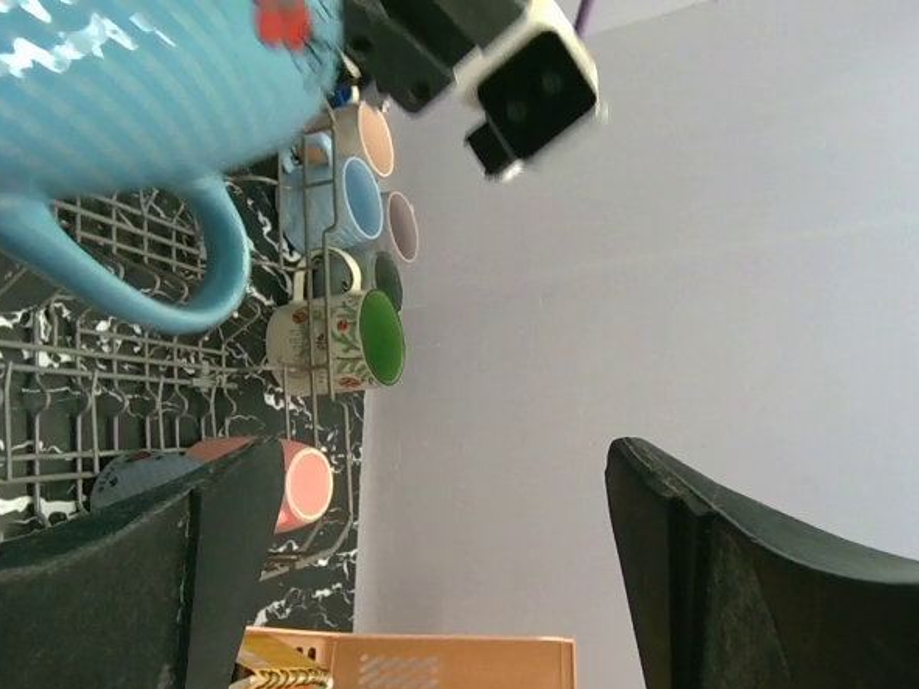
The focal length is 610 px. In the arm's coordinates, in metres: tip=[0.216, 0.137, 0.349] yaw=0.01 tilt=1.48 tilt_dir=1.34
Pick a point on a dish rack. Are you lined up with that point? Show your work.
Dish rack: pixel (84, 388)
Where the gripper would land if lowered vertically: left of the image
Gap right in the image ≈ 0.144 m
Gap up in the image ≈ 0.126 m
Image right, in the arm's axes = (cos(yaw), sin(yaw)) = (cos(0.01), sin(0.01)) = (1.000, 0.010)
Image up, in the arm's axes = (-sin(yaw), cos(yaw)) = (-0.010, 1.000)
Move = gap right × image right + gap up × image up = 0.144 × (1.000, 0.010) + 0.126 × (-0.010, 1.000) = (0.143, 0.127) m
Target = tip + move = (0.216, 0.137) + (0.143, 0.127) = (0.359, 0.264) m
Length of the move = √(0.143² + 0.127²) = 0.191 m
Lined up (within 0.02 m)? 0.191 ≥ 0.02, so no
